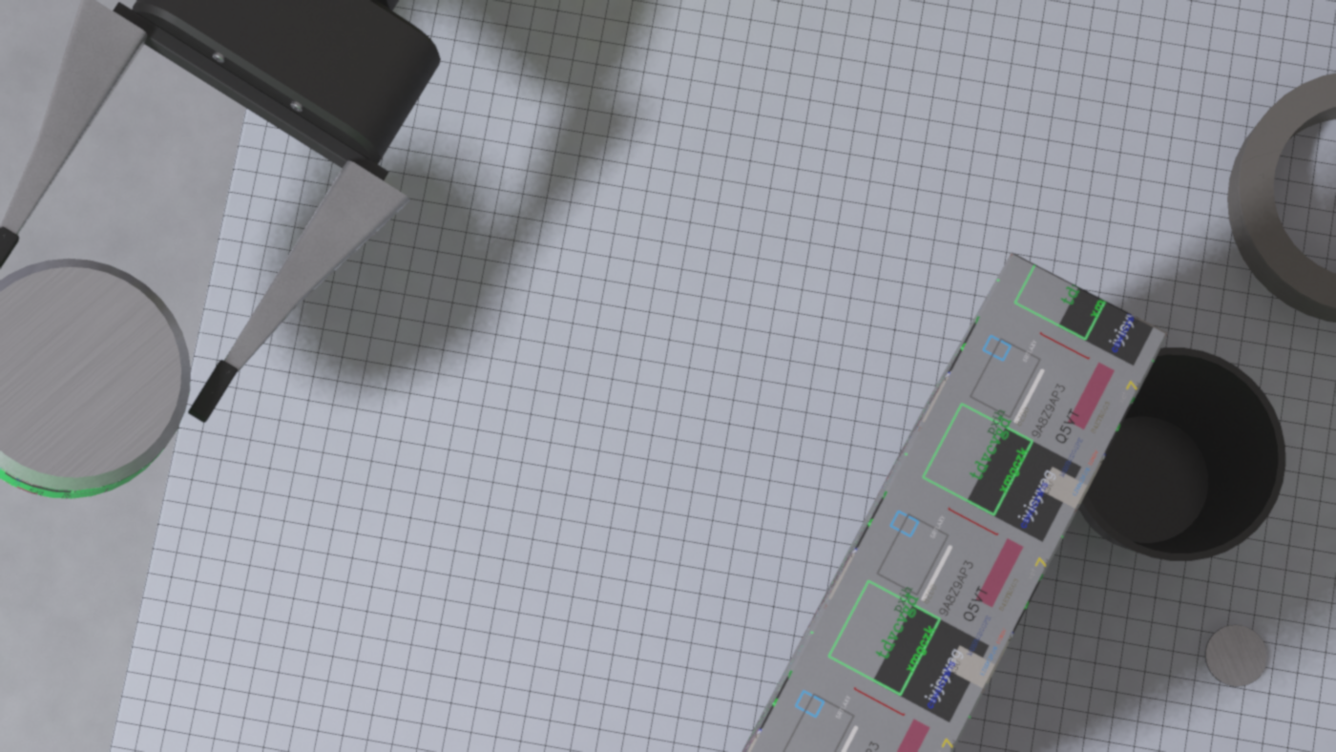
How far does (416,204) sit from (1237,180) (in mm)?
348

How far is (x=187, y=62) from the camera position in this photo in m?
0.98

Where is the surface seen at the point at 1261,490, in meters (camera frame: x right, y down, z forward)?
(0.234, 0.045, 1.026)

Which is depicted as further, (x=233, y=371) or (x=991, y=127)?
(x=991, y=127)

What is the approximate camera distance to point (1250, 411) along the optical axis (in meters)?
1.03

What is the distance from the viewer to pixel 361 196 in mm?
988

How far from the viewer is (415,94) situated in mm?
1000

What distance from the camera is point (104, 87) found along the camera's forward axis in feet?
3.17

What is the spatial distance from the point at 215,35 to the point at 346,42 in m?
0.05

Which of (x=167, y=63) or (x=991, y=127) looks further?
(x=167, y=63)

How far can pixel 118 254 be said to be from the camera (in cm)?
194.8

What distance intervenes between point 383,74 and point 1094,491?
0.34 m

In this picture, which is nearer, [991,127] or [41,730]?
[991,127]

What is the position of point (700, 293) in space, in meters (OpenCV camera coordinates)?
(0.014, -0.035, 1.106)

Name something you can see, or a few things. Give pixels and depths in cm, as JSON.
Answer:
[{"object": "cup", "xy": [1189, 462], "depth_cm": 108.9}]

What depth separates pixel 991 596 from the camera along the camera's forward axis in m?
0.80

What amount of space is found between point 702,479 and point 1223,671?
0.753 feet

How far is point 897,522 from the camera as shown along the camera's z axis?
2.641 feet
